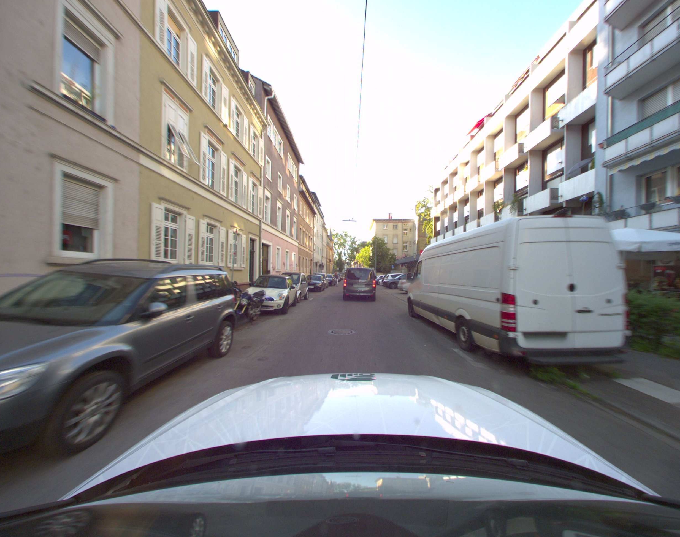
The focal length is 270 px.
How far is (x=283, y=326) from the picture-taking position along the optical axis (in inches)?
300

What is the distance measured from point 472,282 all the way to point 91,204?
29.3 ft

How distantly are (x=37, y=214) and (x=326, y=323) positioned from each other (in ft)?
21.7

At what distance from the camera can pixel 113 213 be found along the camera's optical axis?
23.4 ft

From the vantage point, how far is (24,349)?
7.12 ft

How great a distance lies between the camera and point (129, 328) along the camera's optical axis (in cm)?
289

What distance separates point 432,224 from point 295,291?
4960 centimetres

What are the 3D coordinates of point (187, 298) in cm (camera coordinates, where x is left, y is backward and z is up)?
(219, -396, -44)

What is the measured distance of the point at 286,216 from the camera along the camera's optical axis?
83.2 ft

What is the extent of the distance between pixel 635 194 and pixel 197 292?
1481 cm

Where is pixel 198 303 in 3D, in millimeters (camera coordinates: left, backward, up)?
(2139, -4131, -526)

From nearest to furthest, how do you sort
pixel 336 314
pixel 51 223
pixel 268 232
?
pixel 51 223
pixel 336 314
pixel 268 232

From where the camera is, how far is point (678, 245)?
21.3 ft

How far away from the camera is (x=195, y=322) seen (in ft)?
12.9

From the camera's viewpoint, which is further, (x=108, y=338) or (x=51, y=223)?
(x=51, y=223)

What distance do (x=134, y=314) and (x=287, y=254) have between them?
23520 mm

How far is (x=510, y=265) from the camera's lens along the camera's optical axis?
4.08 metres

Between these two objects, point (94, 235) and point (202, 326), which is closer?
point (202, 326)

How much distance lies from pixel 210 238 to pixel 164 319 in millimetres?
9719

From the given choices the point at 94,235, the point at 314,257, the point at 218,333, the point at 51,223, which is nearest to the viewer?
the point at 218,333

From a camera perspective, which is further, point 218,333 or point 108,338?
point 218,333

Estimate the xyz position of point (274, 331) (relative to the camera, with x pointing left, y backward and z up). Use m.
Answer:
(1.66, -6.94, -1.61)

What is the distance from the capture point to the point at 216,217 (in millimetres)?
12387
